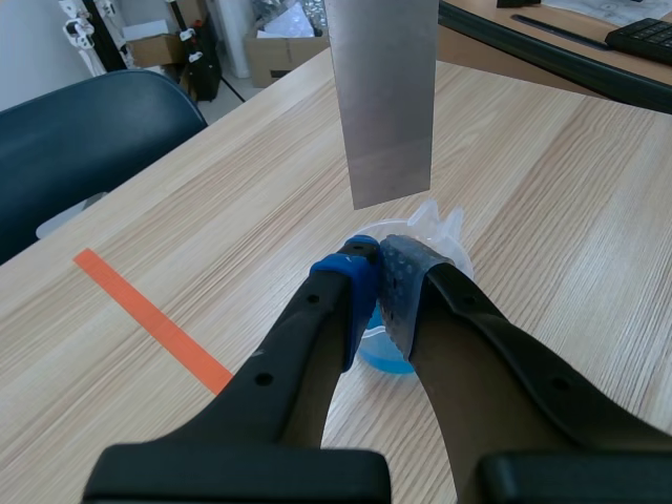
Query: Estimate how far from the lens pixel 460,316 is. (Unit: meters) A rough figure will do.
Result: 0.07 meters.
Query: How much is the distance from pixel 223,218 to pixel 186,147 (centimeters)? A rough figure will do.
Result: 16 centimeters.
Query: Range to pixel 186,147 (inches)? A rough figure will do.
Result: 21 inches.
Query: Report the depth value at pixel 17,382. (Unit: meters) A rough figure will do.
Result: 0.34 meters.
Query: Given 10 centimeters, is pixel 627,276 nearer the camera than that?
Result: No.
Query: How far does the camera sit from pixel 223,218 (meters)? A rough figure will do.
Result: 0.44 meters.
